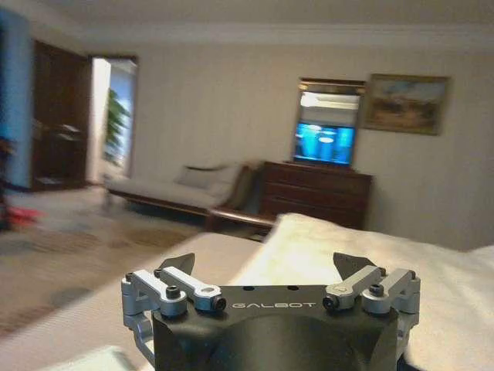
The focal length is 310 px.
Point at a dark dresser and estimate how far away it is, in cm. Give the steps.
Location: (333, 195)
Opposite edges: (263, 185), (368, 201)
Size in pixels = √((368 − 263)² + (201 − 185)²) = 106 px
Physical size ≈ 108.7 cm
Depth = focal length × physical size / size in pixels = 310 × 108.7 / 106 = 317.9 cm
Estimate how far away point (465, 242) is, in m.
3.199
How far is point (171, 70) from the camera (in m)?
4.033
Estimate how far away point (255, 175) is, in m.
3.440
